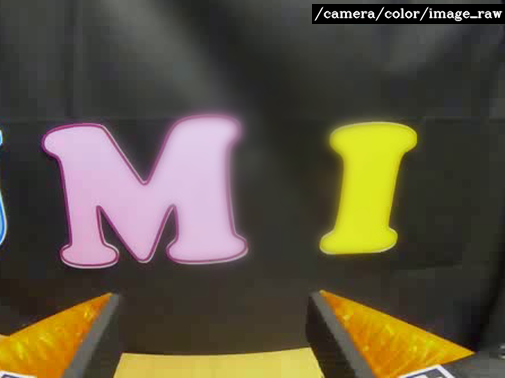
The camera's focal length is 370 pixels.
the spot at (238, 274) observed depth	0.685 m
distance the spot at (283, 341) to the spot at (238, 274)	0.225 m
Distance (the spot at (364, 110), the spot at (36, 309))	0.817 m
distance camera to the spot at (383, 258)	0.694 m
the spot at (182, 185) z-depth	0.628 m
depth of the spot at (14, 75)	0.539 m
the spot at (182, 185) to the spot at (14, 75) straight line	0.396 m
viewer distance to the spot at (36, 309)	0.670 m
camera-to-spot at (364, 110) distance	0.611 m
